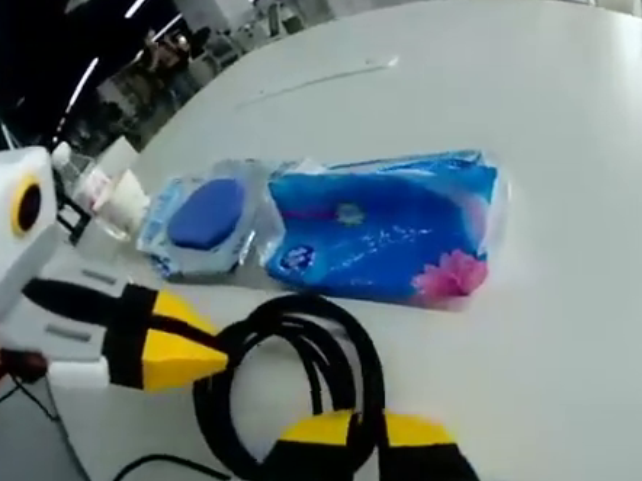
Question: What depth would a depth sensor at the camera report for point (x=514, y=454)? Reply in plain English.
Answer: The distance between the lens and point (x=514, y=454) is 8.2 centimeters.

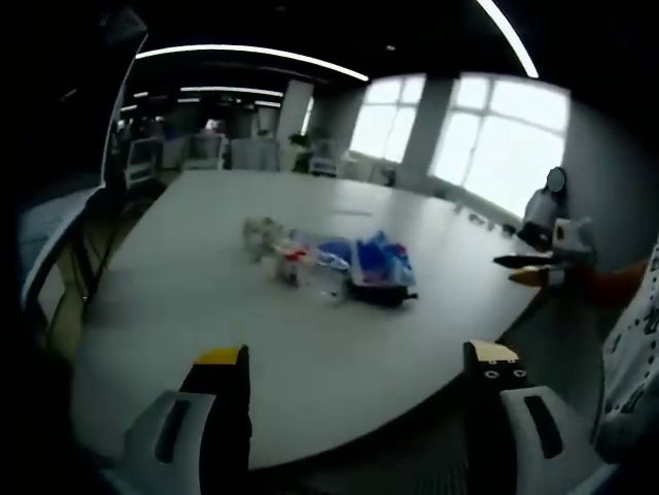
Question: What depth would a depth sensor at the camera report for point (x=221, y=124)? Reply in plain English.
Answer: The distance between the lens and point (x=221, y=124) is 235.2 centimeters.

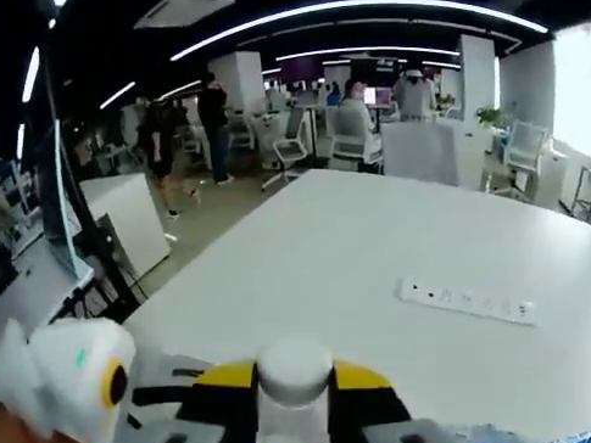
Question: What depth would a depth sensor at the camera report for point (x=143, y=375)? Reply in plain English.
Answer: The distance between the lens and point (x=143, y=375) is 12.5 centimeters.

